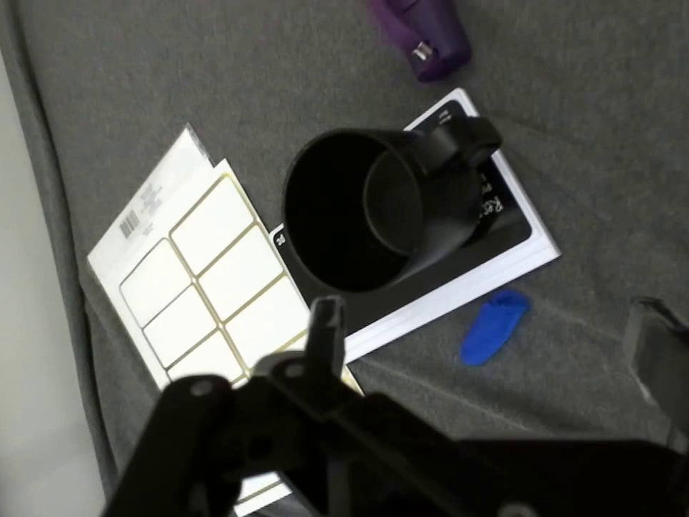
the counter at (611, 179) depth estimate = 305 millimetres
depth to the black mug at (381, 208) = 340 millimetres
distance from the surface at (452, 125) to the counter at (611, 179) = 109 millimetres
